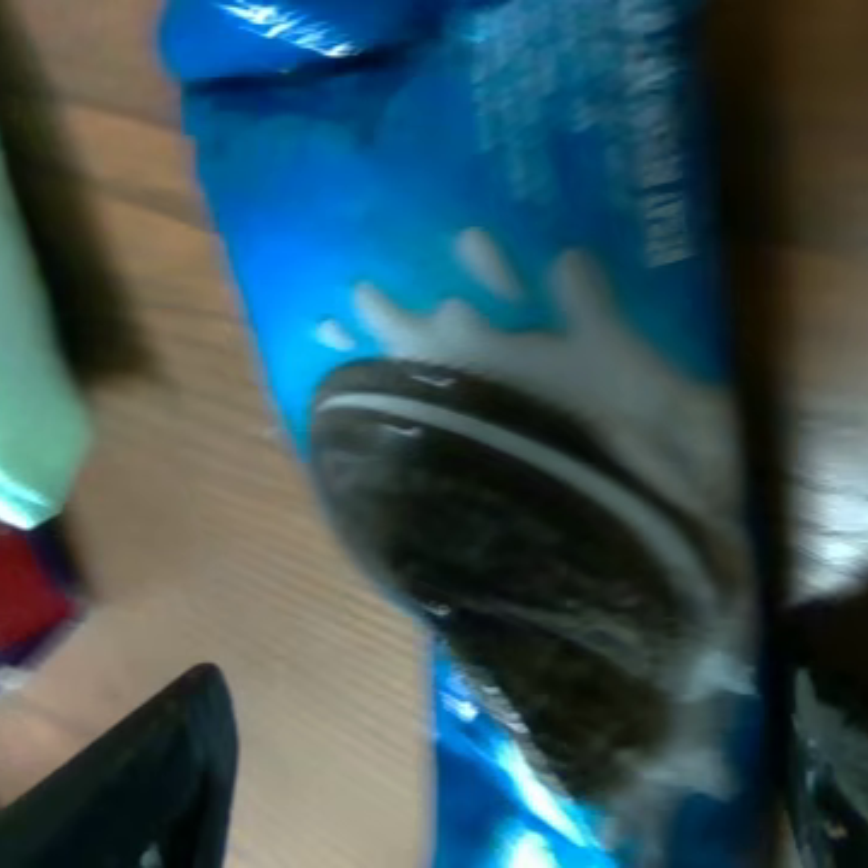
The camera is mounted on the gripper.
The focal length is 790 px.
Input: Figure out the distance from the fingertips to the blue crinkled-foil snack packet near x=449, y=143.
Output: approx. 0.066 metres
